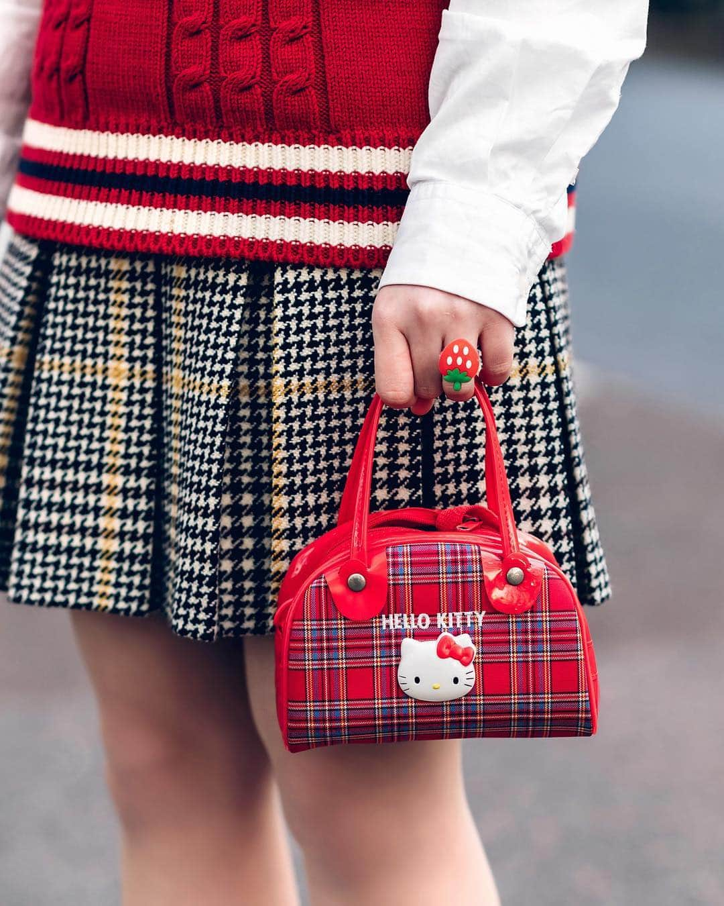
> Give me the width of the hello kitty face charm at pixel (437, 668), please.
4.5 cm or so.
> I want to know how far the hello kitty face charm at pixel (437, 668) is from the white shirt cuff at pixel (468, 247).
Roughly 24.5 cm in a straight line.
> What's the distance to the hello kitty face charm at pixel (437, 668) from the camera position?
It's about 97.4 cm away.
